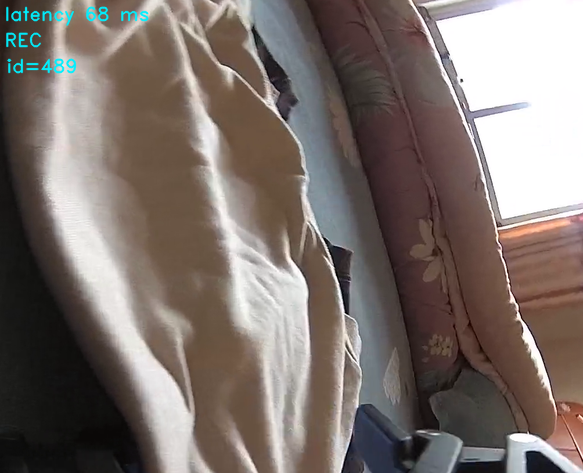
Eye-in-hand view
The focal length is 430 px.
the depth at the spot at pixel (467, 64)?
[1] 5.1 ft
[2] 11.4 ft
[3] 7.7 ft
3
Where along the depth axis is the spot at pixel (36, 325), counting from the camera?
0.3 ft
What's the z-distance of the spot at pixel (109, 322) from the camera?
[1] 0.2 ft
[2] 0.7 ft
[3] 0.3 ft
3
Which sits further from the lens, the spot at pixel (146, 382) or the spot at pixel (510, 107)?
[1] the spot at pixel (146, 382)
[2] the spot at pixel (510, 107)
2
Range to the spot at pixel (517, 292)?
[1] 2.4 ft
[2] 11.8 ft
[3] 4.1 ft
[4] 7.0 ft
4
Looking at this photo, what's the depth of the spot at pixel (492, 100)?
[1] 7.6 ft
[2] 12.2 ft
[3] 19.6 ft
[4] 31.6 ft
1
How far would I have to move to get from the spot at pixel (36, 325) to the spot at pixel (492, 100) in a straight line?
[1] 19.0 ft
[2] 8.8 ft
2
